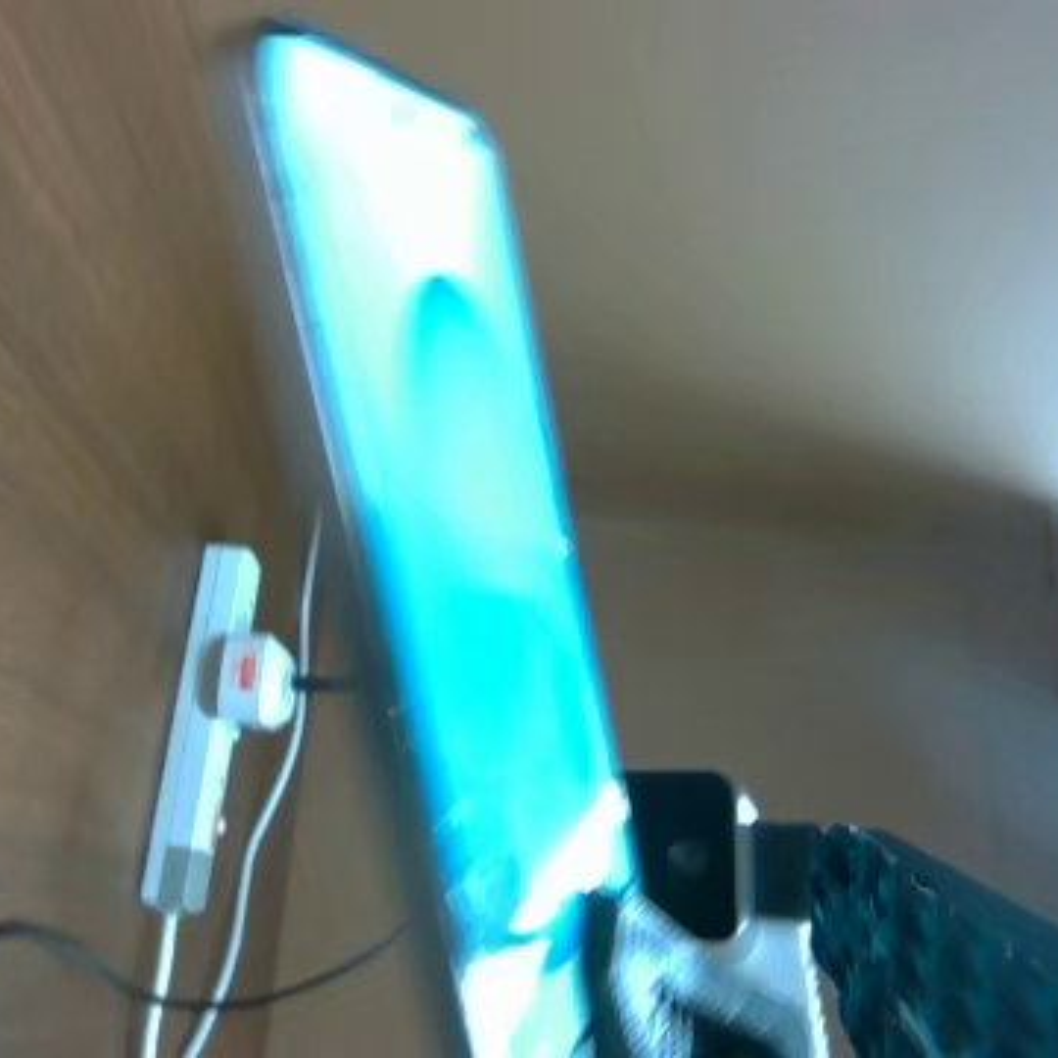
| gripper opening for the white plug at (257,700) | 1.6 inches |
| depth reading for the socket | 19.9 inches |
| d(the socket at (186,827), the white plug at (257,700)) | 3.0 inches |
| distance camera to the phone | 4.3 inches |
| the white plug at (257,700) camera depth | 20.4 inches |
